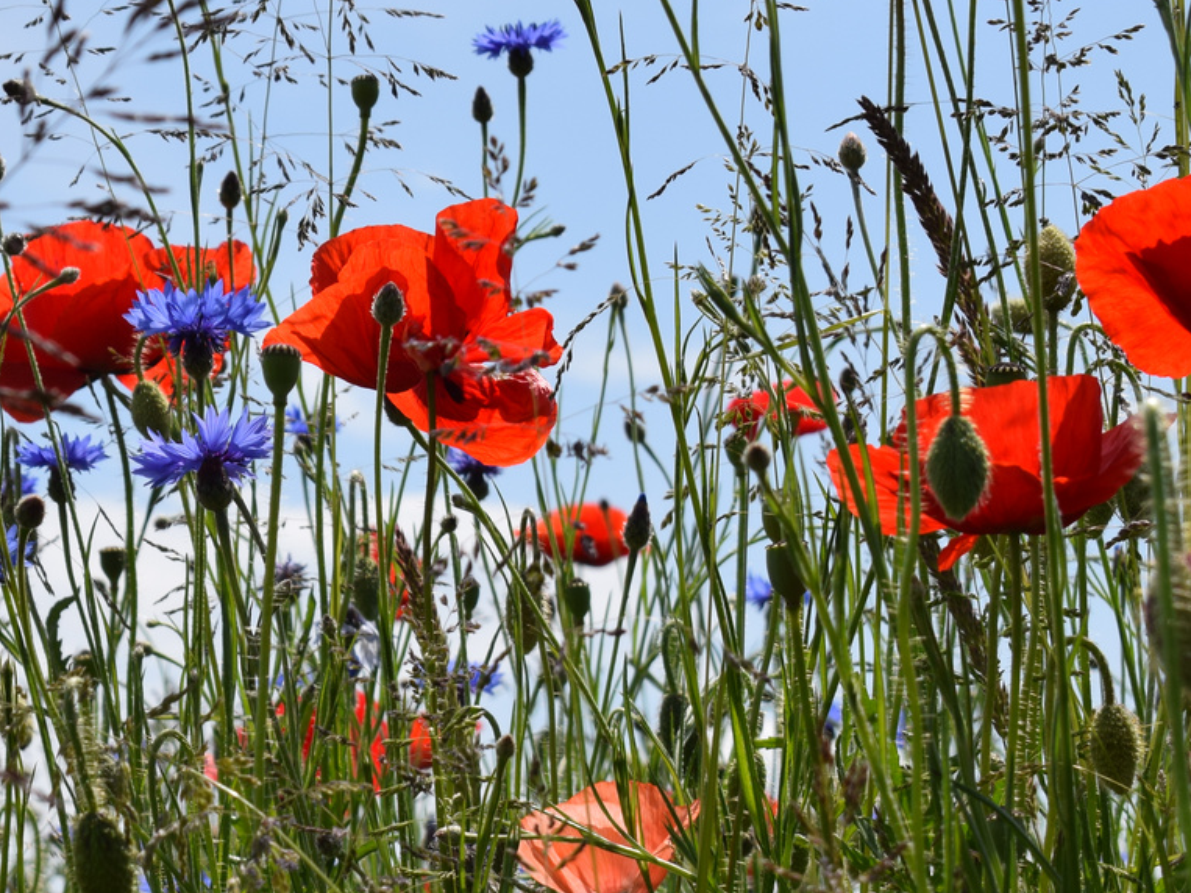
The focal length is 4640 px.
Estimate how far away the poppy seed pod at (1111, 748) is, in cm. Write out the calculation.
Endpoints: (1115, 702), (1115, 793)
Actual size ≈ 2.3 cm
Size in pixels = 793 - 702 = 91 px
Distance from the camera = focal length × actual size / size in pixels = 4640 × 2.3 / 91 = 117.3 cm
